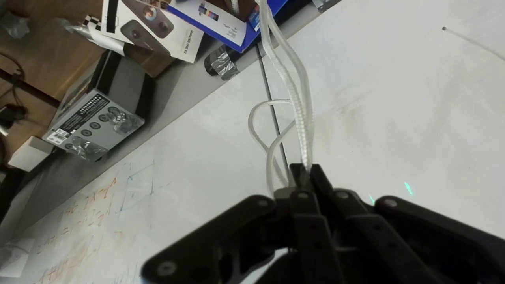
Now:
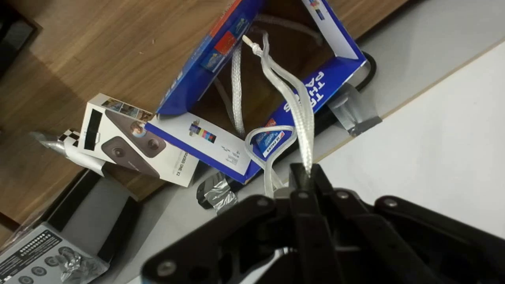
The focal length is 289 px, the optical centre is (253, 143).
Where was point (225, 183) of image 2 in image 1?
[226, 54]
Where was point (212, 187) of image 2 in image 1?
[216, 58]
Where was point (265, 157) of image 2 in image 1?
[256, 31]
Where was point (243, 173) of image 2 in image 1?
[240, 44]
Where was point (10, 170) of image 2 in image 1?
[42, 53]
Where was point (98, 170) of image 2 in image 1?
[120, 50]
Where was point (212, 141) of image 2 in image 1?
[216, 19]
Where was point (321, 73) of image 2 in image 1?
out of view
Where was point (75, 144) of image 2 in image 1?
[97, 28]
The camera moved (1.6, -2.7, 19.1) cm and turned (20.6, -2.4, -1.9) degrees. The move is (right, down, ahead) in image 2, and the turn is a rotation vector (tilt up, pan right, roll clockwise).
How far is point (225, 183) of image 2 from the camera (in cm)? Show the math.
Same point in image 1: (226, 54)
Lens distortion: small
Corrected for the turn = (226, 54) rotated by (-20.6, 2.4, 1.9) degrees = (240, 160)
Parallax in y = 160 - 183 = -23 px
Pixels from centre = 160 - 143 = 17 px
Depth = (focal length × move down - pixels from centre × move ahead) / parallax = (289 × (-2.7) - 17 × 19.1) / (-23) = (-780.3 - 324.7) / (-23) = -1105 / (-23) = 48.0 cm
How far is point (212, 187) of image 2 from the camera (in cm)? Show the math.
Same point in image 1: (216, 58)
Lens distortion: small
Corrected for the turn = (216, 58) rotated by (-20.6, 2.4, 1.9) degrees = (231, 163)
Parallax in y = 163 - 187 = -24 px
Pixels from centre = 163 - 143 = 20 px
Depth = (focal length × move down - pixels from centre × move ahead) / parallax = (289 × (-2.7) - 20 × 19.1) / (-24) = (-780.3 - 382) / (-24) = -1162.3 / (-24) = 48.4 cm
